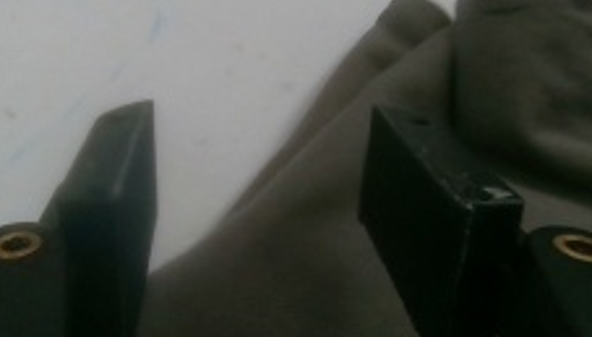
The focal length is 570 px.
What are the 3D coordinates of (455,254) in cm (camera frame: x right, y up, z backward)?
(1.9, -1.1, -7.6)

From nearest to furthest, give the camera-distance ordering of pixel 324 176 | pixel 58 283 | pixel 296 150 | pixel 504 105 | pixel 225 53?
pixel 58 283
pixel 324 176
pixel 504 105
pixel 296 150
pixel 225 53

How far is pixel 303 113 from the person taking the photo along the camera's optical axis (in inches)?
7.03

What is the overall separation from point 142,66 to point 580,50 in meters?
0.120

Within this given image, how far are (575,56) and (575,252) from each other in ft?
0.298

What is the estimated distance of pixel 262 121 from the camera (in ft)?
0.568

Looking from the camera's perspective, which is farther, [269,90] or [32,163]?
[269,90]

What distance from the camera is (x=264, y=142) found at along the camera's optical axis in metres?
0.169

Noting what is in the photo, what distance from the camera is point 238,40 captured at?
19.0 cm

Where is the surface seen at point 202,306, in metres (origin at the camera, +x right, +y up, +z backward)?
(-0.017, -0.025, -0.102)

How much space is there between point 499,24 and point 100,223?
113 mm

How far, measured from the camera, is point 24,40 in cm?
17.0

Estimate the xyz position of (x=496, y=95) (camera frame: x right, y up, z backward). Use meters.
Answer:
(0.046, 0.017, -0.141)

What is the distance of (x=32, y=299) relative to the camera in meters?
0.058

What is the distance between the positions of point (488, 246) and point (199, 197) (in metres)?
0.093

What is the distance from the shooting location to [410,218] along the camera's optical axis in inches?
3.43

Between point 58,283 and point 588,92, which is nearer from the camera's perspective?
point 58,283

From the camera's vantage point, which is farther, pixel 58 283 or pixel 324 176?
pixel 324 176

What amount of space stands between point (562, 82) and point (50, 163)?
133 mm

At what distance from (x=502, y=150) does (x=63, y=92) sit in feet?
0.393

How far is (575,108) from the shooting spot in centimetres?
14.4

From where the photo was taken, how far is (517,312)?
7.4 centimetres

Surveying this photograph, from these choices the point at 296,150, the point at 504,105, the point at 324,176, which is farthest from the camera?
the point at 296,150
